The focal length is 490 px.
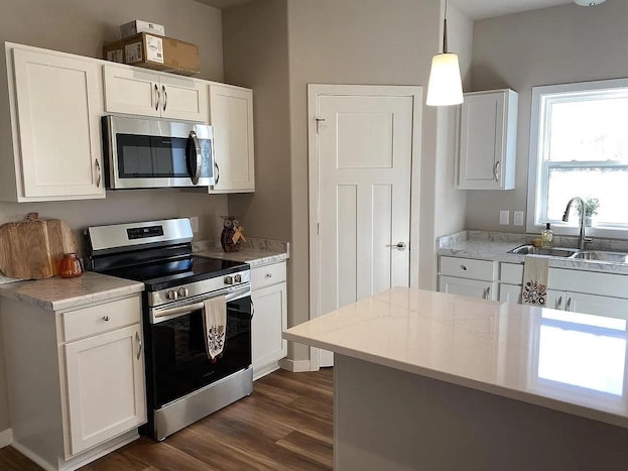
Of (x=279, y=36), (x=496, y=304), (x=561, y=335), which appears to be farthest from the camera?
(x=279, y=36)

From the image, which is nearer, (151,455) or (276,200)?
(151,455)

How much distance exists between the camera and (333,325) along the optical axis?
1884mm

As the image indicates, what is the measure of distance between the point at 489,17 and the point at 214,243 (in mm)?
2925

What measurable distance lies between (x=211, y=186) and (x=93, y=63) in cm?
106

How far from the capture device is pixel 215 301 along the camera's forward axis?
2970 millimetres

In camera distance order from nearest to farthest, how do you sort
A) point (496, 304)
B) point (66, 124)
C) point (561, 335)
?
point (561, 335) → point (496, 304) → point (66, 124)

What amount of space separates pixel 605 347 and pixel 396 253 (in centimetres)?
219

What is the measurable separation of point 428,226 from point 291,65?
1.58 meters

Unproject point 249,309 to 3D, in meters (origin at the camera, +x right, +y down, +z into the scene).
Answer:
(-0.43, 0.50, 3.30)

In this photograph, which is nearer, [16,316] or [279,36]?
[16,316]

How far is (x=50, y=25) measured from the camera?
9.11 ft

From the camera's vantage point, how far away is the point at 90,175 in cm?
270

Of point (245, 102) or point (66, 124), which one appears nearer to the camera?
point (66, 124)

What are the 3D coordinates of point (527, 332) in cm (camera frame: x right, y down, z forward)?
(77, 35, 178)

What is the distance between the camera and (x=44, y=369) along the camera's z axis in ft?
8.03

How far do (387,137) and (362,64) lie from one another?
56 cm

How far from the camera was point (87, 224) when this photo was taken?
3003 millimetres

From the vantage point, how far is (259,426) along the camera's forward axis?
9.74ft

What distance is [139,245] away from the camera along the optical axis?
10.5ft

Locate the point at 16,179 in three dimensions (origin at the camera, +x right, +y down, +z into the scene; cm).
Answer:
(-147, -28, 243)

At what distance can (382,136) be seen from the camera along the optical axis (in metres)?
3.66

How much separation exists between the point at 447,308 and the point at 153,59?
2.13 metres
